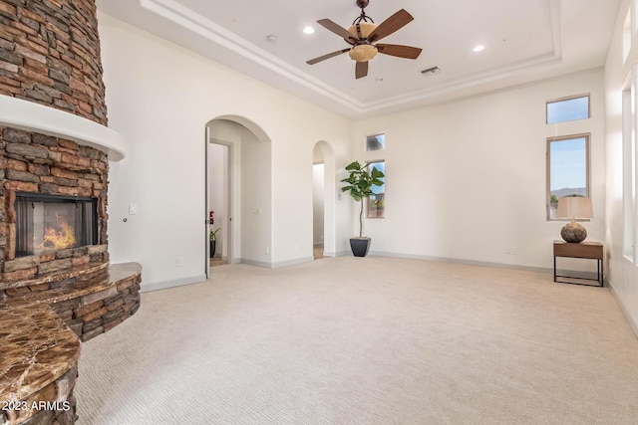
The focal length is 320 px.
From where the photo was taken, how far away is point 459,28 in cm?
433

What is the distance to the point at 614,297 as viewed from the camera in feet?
12.9

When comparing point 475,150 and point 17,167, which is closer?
point 17,167

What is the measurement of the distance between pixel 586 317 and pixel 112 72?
601cm

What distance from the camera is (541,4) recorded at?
383cm

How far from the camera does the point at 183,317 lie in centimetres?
319

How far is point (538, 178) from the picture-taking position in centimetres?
566

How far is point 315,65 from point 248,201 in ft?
9.56

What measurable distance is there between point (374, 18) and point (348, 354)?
4.06 meters

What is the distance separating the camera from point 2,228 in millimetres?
2404

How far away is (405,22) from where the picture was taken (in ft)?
10.7

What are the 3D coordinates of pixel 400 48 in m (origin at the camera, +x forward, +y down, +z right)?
(3.81, -1.99, 0.98)

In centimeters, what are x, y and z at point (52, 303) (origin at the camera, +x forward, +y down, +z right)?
(238, 68, -201)

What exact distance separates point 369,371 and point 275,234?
418cm

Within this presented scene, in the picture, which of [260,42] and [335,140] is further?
[335,140]

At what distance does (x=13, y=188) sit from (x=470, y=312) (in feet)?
14.0

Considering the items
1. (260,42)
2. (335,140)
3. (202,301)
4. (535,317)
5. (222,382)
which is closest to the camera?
(222,382)

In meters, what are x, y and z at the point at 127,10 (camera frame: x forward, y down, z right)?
(3.73, -2.39, -2.26)

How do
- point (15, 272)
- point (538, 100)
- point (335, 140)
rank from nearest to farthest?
point (15, 272)
point (538, 100)
point (335, 140)

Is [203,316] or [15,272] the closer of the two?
[15,272]

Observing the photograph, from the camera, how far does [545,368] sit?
2.14 metres

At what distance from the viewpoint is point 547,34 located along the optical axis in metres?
4.46

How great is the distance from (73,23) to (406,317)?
4241 mm
